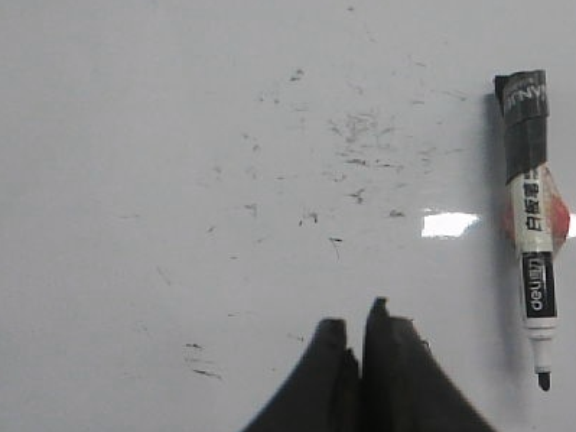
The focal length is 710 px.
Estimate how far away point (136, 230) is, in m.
0.330
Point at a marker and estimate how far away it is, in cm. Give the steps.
Location: (521, 91)
Edges: (519, 72), (548, 388)
Size in the image = √((548 − 519)² + (388 − 72)²) = 317 px
Actual size ≈ 13.7 cm
Distance = focal length × actual size ÷ size in the image = 710 × 13.7 ÷ 317 = 30.7 cm
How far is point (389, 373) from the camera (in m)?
0.104
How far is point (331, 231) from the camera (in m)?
0.327
